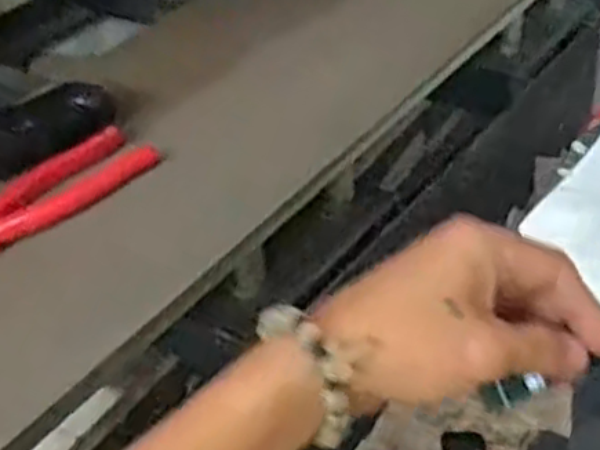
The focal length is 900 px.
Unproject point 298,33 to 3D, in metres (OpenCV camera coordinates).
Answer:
(0.000, -0.159, 0.757)

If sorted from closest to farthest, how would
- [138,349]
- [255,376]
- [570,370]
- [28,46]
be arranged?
1. [255,376]
2. [570,370]
3. [138,349]
4. [28,46]

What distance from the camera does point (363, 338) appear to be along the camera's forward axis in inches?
13.65

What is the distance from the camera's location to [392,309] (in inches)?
14.00

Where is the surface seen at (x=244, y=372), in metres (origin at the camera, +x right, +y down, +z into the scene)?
(-0.021, 0.056, 0.348)

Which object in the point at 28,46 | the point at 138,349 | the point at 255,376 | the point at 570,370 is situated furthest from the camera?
the point at 28,46

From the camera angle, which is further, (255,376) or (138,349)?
(138,349)

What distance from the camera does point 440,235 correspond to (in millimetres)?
376

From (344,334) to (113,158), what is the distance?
12.82 inches

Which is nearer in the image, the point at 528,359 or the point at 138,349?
the point at 528,359

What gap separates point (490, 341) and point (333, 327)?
67mm

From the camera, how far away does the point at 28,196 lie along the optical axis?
601 mm

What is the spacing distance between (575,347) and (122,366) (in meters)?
0.248

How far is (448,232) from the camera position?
0.379m

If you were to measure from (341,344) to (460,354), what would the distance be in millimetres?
51

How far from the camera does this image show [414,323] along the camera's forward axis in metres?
0.354

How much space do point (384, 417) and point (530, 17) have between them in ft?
1.476

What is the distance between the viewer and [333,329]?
1.138ft

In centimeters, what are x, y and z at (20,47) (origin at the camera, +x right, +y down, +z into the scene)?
(-31.1, -19.8, 104.9)

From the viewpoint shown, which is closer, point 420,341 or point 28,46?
point 420,341

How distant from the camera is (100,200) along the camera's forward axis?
23.43 inches

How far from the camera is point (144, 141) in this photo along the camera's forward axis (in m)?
0.637

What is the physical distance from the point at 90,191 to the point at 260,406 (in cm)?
30.6
